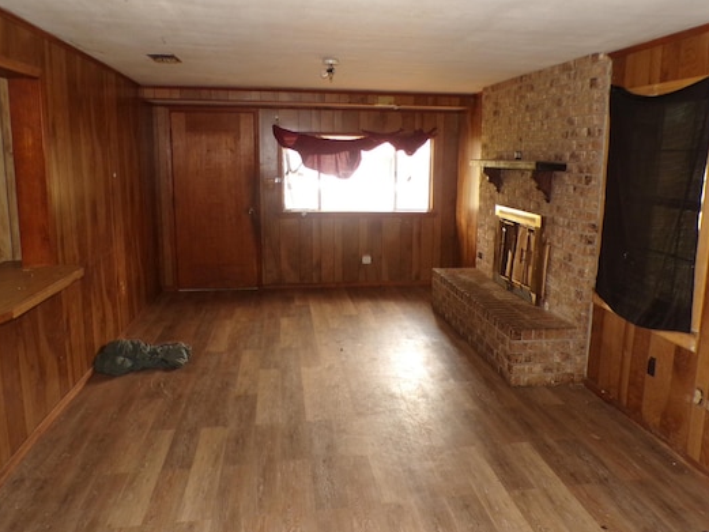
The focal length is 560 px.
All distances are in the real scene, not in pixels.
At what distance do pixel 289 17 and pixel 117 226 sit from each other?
9.14 ft

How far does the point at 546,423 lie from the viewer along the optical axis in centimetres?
330

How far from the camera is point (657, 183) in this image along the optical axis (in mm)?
2943

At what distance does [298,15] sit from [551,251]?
2511 mm

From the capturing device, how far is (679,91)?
2768 mm

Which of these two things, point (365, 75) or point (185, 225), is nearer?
point (365, 75)

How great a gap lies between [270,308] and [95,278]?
6.17 ft

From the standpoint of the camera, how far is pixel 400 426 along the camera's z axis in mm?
3282

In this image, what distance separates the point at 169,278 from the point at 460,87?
3836mm

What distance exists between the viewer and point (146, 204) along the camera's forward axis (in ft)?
19.0

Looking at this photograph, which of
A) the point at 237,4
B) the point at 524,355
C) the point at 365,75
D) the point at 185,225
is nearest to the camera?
the point at 237,4

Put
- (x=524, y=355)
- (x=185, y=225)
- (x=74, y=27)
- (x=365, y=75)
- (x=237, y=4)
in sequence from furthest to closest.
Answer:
(x=185, y=225) > (x=365, y=75) > (x=524, y=355) > (x=74, y=27) > (x=237, y=4)

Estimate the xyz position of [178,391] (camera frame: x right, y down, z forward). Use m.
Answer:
(-1.17, 0.83, 3.80)

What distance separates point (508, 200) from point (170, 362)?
3132 millimetres

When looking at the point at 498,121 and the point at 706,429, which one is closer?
the point at 706,429

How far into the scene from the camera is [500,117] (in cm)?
511

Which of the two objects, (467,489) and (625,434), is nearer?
(467,489)

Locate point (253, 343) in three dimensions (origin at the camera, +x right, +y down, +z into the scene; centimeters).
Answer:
(-84, 65, 471)

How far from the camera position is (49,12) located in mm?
2802

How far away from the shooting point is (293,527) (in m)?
2.43

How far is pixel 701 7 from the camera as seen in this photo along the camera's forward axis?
7.86ft

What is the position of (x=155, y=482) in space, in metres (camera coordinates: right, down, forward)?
(-0.96, 1.04, 2.77)

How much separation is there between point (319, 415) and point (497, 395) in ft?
3.92
